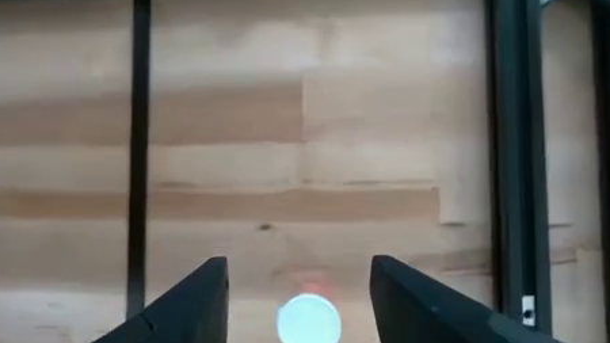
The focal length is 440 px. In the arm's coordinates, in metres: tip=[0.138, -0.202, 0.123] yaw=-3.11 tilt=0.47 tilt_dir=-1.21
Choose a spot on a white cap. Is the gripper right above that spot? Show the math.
White cap: at (308, 317)
Where the gripper would land: (324, 252)
Gap right in the image: about -0.006 m
Gap up in the image: about -0.026 m
Image right, in the arm's axes = (cos(yaw), sin(yaw)) = (cos(-3.11), sin(-3.11)) = (-1.000, -0.032)
Image up, in the arm's axes = (-sin(yaw), cos(yaw)) = (0.032, -1.000)
Move = gap right * image right + gap up * image up = -0.006 * (-1.000, -0.032) + (-0.026) * (0.032, -1.000) = (0.005, 0.026) m
New position = tip + move = (0.138, -0.202) + (0.005, 0.026) = (0.143, -0.176) m
Distance to move = sqrt(0.005^2 + 0.026^2) = 0.026 m
Lined up (within 0.02 m)? 0.026 >= 0.02, so no
